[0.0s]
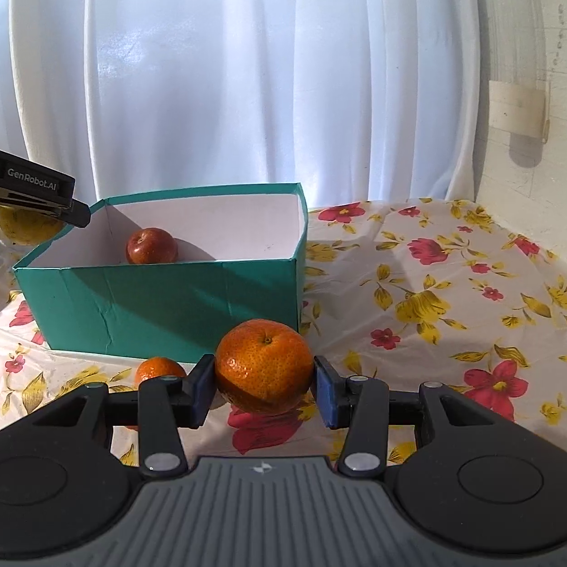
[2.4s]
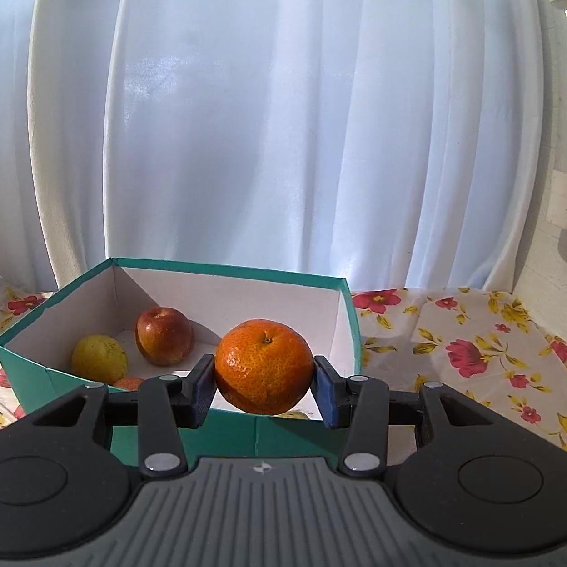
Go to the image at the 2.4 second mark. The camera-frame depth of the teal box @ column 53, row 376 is 20.2cm.
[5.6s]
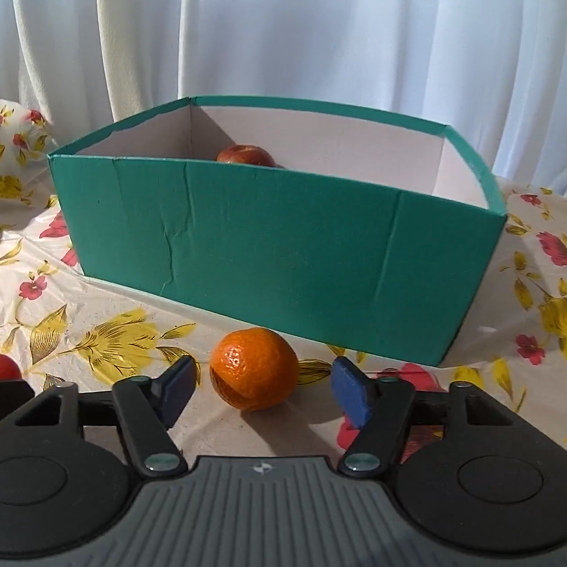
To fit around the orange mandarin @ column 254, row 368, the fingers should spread 4.4cm.
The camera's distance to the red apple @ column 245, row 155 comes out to 31.7cm.
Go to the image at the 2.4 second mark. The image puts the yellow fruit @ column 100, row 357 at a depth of 31.5cm.
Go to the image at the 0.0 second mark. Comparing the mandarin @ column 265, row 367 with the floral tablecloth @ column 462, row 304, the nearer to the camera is the mandarin.
